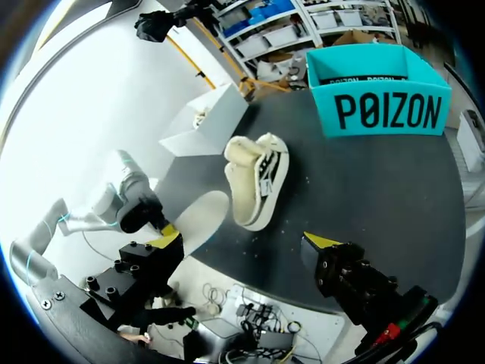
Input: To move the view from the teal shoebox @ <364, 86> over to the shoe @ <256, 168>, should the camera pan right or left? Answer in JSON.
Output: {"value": "left"}
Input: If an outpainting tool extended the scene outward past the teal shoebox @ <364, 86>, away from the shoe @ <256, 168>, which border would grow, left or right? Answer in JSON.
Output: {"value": "right"}
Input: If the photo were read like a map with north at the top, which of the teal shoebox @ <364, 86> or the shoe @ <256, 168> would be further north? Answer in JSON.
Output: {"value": "the teal shoebox"}
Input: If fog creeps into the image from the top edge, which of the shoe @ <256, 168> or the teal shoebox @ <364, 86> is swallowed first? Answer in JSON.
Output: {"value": "the teal shoebox"}
